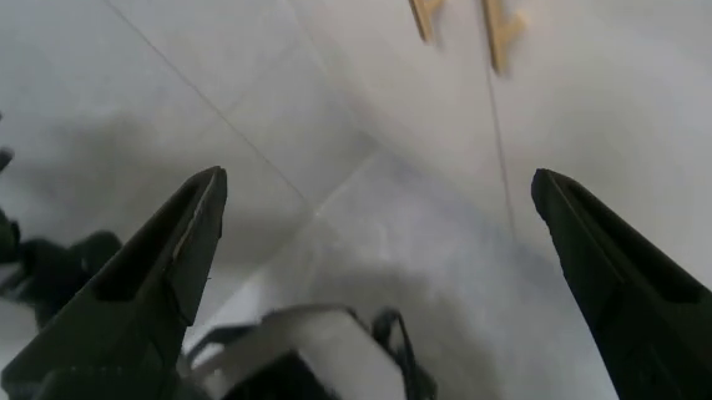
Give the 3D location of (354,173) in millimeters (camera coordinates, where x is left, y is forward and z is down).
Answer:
(4, 1046, -68)

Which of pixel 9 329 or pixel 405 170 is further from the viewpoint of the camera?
pixel 405 170

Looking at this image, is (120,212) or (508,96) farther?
(120,212)

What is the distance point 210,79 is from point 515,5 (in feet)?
1.71

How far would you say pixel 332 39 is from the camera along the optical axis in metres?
0.66

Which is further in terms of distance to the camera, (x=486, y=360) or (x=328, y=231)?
(x=328, y=231)

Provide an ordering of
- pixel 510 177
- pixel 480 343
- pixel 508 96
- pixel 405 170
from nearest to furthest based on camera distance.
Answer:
pixel 508 96 < pixel 510 177 < pixel 480 343 < pixel 405 170

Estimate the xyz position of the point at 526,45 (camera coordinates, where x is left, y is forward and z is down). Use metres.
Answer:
(-0.145, 0.343, -0.131)

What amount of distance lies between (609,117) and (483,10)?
140 mm

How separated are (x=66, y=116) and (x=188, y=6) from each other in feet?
0.78

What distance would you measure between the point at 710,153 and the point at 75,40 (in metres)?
0.70

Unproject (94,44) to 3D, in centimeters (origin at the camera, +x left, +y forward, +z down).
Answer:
(36.1, 55.1, -21.5)

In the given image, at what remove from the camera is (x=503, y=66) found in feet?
1.26

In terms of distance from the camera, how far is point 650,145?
0.33 metres

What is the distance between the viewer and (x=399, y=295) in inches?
33.97

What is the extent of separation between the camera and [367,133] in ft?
3.26

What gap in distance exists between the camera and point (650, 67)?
10.71 inches

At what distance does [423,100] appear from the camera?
587 millimetres

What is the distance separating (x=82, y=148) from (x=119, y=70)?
0.14 meters

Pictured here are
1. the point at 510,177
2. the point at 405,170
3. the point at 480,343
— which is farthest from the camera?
the point at 405,170

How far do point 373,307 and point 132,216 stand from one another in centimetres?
50.3

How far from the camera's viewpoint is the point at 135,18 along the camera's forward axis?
562 millimetres

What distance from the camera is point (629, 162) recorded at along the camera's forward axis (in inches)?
14.63
